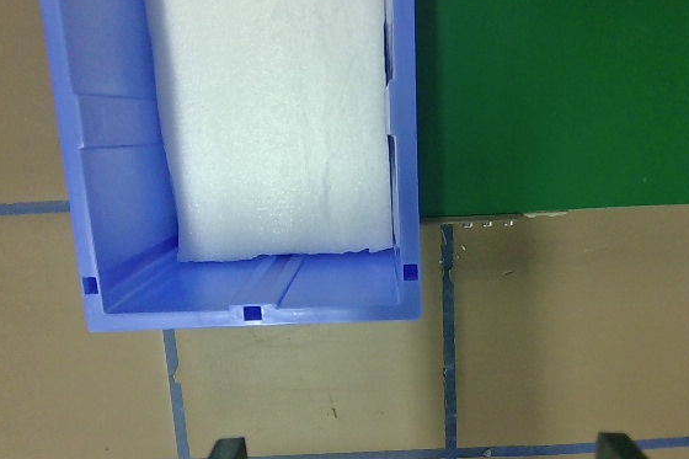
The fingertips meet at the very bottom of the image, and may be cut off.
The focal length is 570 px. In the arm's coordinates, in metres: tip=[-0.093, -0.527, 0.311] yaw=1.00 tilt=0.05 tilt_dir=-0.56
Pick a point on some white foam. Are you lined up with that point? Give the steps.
White foam: pixel (268, 58)
Going straight down, the gripper lands at: (393, 281)
Error right in the image ≈ -0.086 m
Error up in the image ≈ 0.150 m
Image right, in the arm's axes = (cos(yaw), sin(yaw)) = (cos(1.00), sin(1.00)) = (0.540, 0.841)
Image up, in the arm's axes = (-sin(yaw), cos(yaw)) = (-0.841, 0.540)
Move = error right · image right + error up · image up = -0.086 · (0.540, 0.841) + 0.150 · (-0.841, 0.540) = (-0.173, 0.009) m
Target = tip + move = (-0.093, -0.527) + (-0.173, 0.009) = (-0.266, -0.518) m
Distance to move = √((-0.173)² + 0.009²) = 0.173 m
Lined up (within 0.02 m)? 0.173 ≥ 0.02, so no
